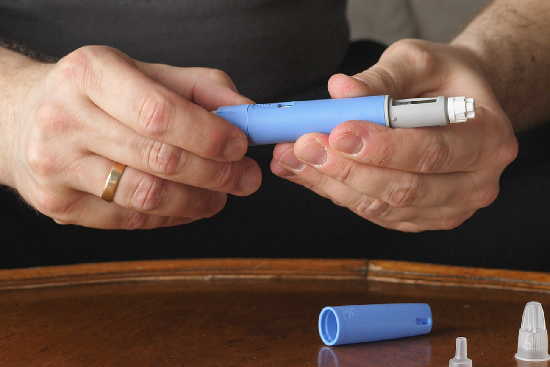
Tell me how far into the scene pixel (397,60) sits, measured from the camera. (Unit: inches)
=> 22.1in or so.
From this vantage point, how far off is the blue injection pen at pixel (341,110), in inches?
=> Estimated at 21.0in.
How far away from the viewer does pixel (390,146) sit, in inches?
=> I'd say 20.7in.
Which is farther out, the blue pen cap on table at pixel (373,322) or pixel (181,277)?
=> My answer is pixel (181,277).
Please verify whether the lens is less than 10in from the small clear needle cap at pixel (532,334). True or false?
=> false
